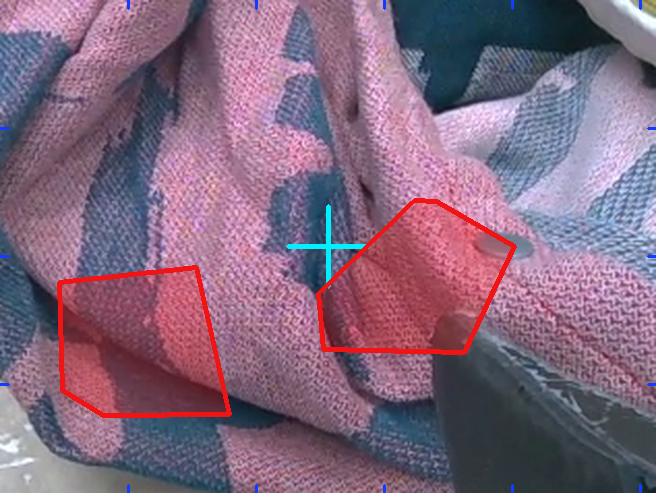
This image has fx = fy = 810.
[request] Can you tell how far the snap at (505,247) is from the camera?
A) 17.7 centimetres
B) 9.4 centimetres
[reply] A
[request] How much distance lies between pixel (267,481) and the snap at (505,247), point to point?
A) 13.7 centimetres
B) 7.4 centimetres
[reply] B
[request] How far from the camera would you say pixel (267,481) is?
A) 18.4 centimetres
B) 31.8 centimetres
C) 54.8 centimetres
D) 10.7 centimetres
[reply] A
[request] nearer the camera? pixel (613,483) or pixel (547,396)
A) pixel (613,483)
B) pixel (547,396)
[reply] A
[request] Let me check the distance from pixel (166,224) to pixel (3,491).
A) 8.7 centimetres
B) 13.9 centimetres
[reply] A
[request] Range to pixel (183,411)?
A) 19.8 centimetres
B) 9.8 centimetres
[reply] A
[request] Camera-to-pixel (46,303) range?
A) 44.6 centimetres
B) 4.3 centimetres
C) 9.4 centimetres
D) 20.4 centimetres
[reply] D
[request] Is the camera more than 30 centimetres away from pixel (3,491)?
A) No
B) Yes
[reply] A
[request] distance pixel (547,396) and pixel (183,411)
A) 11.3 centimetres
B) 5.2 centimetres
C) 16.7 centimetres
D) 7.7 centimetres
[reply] A
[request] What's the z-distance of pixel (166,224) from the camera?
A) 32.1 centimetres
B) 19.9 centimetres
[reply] B
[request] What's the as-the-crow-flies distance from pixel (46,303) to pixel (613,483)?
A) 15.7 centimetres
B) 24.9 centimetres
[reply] A
